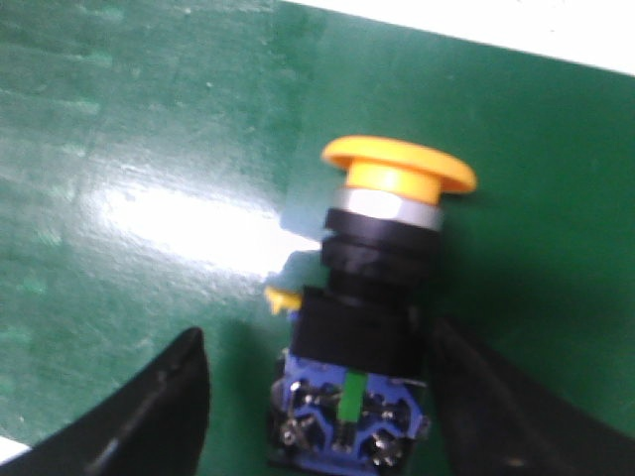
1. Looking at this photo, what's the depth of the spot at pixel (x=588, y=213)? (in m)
0.138 metres from the camera.
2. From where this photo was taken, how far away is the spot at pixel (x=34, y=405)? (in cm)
Somewhere near 14.8 centimetres.
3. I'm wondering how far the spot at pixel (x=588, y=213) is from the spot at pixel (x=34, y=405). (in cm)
The distance is about 17.1 centimetres.
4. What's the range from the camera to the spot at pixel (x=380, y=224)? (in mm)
111 millimetres, roughly.
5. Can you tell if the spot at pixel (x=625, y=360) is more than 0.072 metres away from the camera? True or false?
True.
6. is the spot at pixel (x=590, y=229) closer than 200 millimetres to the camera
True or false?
True.
